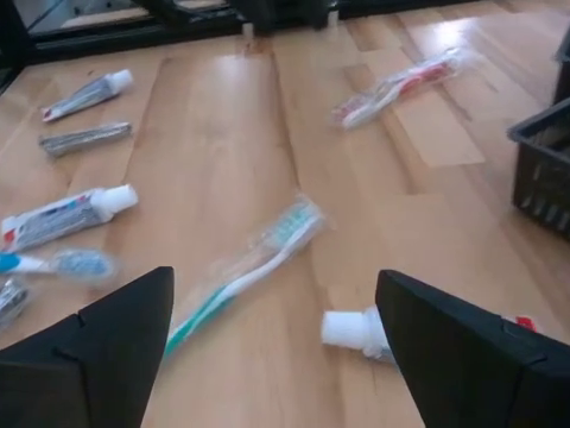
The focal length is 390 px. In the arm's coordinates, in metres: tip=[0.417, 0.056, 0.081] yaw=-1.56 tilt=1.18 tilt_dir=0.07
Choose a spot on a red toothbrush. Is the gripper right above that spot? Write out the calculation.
Red toothbrush: pixel (398, 86)
Where the gripper would land: (297, 408)
Offset right in the picture ≈ 0.114 m
Offset up in the picture ≈ 0.257 m
Picture right, in the arm's axes = (cos(yaw), sin(yaw)) = (cos(-1.56), sin(-1.56)) = (0.011, -1.000)
Picture up, in the arm's axes = (-sin(yaw), cos(yaw)) = (1.000, 0.011)
Move = offset right · picture right + offset up · picture up = 0.114 · (0.011, -1.000) + 0.257 · (1.000, 0.011) = (0.258, -0.111) m
Goal = tip + move = (0.417, 0.056) + (0.258, -0.111) = (0.675, -0.055) m
Distance to move = √(0.258² + (-0.111)²) = 0.281 m
Lined up (within 0.02 m)? 0.281 ≥ 0.02, so no
